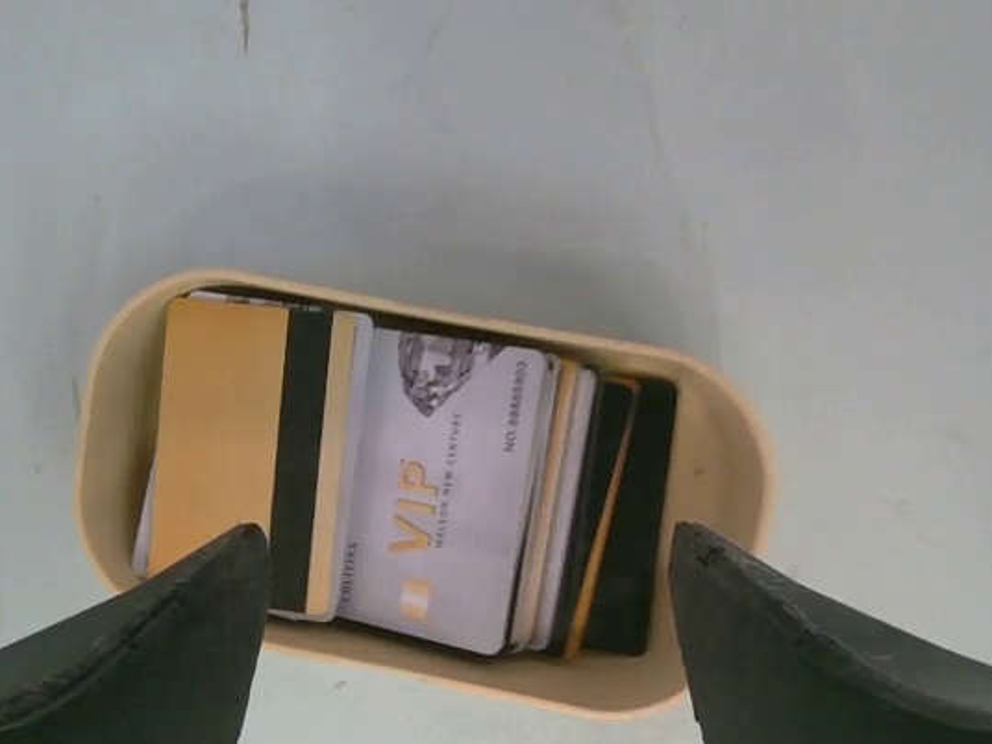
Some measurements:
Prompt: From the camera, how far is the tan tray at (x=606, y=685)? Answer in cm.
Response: 22.8 centimetres

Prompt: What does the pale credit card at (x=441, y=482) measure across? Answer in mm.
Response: 52 millimetres

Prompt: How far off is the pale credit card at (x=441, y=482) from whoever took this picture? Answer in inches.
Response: 8.8 inches

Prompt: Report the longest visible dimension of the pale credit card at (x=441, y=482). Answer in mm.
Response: 85 millimetres

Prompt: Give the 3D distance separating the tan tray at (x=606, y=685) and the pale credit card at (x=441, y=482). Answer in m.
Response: 0.075 metres

